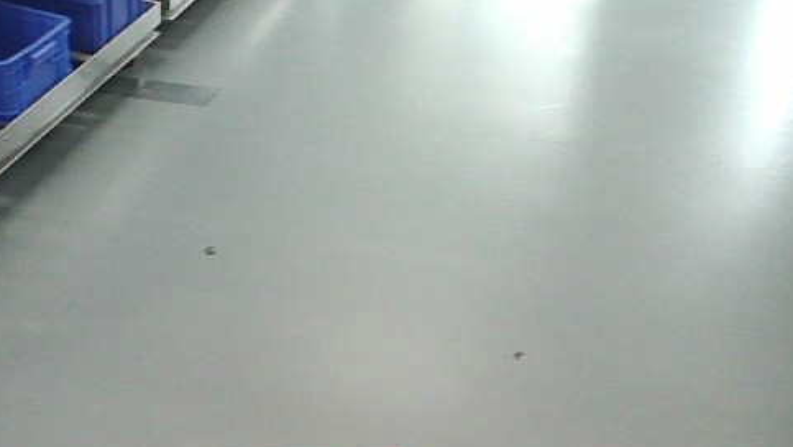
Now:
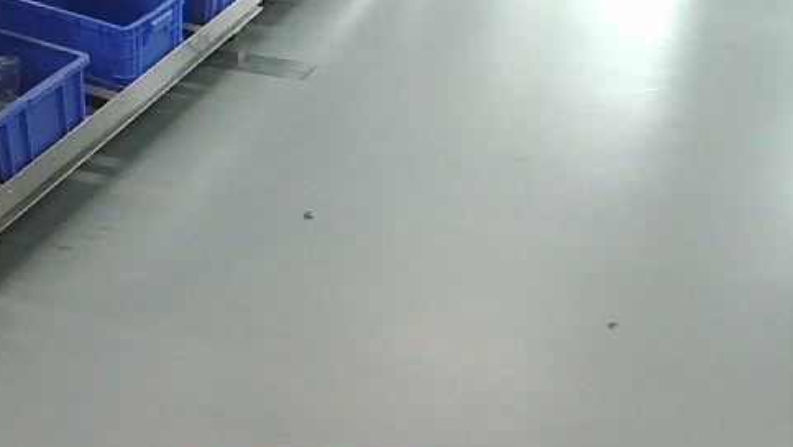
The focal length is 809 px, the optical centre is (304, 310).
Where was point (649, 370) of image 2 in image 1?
[557, 402]
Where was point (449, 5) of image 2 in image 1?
[353, 24]
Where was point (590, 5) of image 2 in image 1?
[492, 21]
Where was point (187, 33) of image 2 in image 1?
[76, 63]
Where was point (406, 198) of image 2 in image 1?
[311, 228]
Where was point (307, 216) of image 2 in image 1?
[213, 250]
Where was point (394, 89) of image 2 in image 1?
[299, 113]
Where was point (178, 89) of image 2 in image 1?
[73, 119]
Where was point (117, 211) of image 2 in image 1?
[6, 254]
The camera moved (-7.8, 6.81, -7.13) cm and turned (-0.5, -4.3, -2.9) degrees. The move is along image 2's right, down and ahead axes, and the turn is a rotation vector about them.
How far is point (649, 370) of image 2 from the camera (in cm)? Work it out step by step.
Match in image 1: (557, 402)
Lens distortion: small
Corrected for the turn = (557, 402) rotated by (0.5, 4.3, 2.9) degrees = (620, 412)
Shift in y = 412 - 370 = 42 px
Pixels from centre = 412 - 310 = 102 px
Depth = (focal length * move down - pixels from centre * move ahead) / shift = (809 * 6.81 - 102 * (-7.13)) / 42 = (5509.29 - (-727.26)) / 42 = 6236.55 / 42 = 148.5 cm
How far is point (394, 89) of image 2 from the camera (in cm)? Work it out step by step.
Match in image 1: (299, 113)
Lens distortion: small
Corrected for the turn = (299, 113) rotated by (0.5, 4.3, 2.9) degrees = (370, 106)
Shift in x = 370 - 394 = -24 px
Pixels from centre = 370 - 304 = 66 px
Depth = (focal length * move right - pixels from centre * move ahead) / shift = (809 * (-7.8) - 66 * (-7.13)) / (-24) = (-6310.2 - (-470.58)) / (-24) = -5839.62 / (-24) = 243.3 cm
